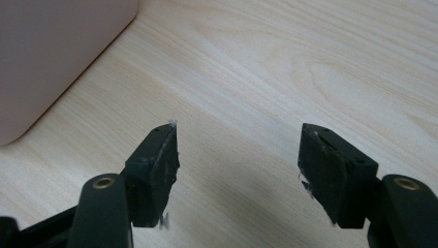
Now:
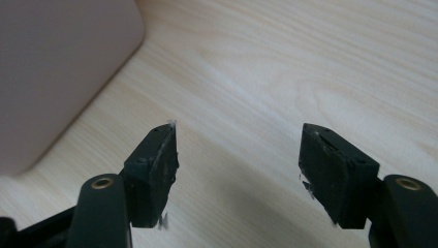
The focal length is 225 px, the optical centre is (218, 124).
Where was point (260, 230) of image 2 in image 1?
[256, 199]
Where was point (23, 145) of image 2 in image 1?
[10, 113]
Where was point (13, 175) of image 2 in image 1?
[0, 147]
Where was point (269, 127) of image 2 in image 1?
[264, 100]
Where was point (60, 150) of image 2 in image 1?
[50, 122]
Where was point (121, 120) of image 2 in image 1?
[114, 93]
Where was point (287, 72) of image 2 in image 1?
[283, 47]
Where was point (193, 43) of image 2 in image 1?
[188, 18]
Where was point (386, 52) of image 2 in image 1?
[380, 29]
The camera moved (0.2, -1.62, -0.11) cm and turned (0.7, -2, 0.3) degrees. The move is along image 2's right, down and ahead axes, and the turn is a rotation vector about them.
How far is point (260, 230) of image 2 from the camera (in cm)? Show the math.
Match in image 1: (256, 199)
Lens distortion: small
With the camera's turn undone = (256, 199) rotated by (-0.7, 2, -0.3) degrees = (265, 202)
Shift in y = 202 − 230 = -28 px
Pixels from centre = 202 − 124 = 78 px
Depth = (focal length × move down − pixels from centre × move ahead) / shift = (225 × (-1.62) − 78 × (-0.11)) / (-28) = (-364.5 − (-8.58)) / (-28) = -355.92 / (-28) = 12.7 cm
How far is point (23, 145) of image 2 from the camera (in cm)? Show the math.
Match in image 1: (10, 113)
Lens distortion: small
With the camera's turn undone = (10, 113) rotated by (-0.7, 2, -0.3) degrees = (24, 117)
Shift in y = 117 − 145 = -28 px
Pixels from centre = 117 − 124 = -7 px
Depth = (focal length × move down − pixels from centre × move ahead) / shift = (225 × (-1.62) − (-7) × (-0.11)) / (-28) = (-364.5 − 0.77) / (-28) = -365.27 / (-28) = 13.0 cm
